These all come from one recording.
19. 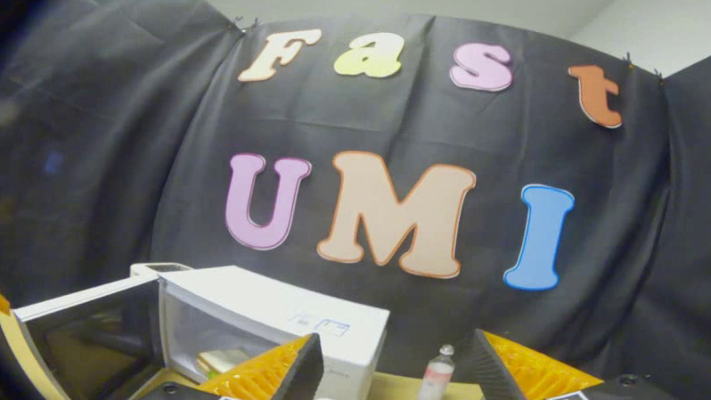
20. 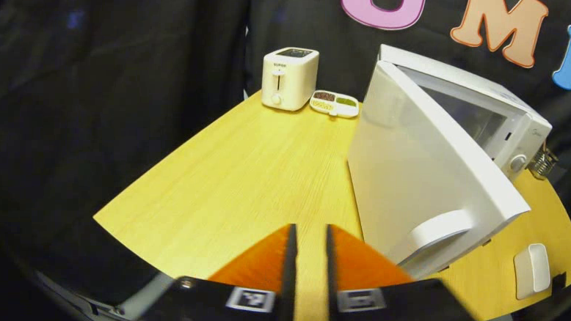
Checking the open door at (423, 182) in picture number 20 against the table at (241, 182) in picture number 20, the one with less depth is the open door.
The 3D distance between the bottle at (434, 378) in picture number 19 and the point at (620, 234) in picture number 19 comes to 0.658 m.
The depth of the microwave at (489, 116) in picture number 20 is 0.363 m.
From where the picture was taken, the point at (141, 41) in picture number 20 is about 0.468 m away.
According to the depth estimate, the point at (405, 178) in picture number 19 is 0.705 m from the camera.
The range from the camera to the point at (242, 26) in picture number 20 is 0.733 m.
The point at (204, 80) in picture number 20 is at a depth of 0.758 m.
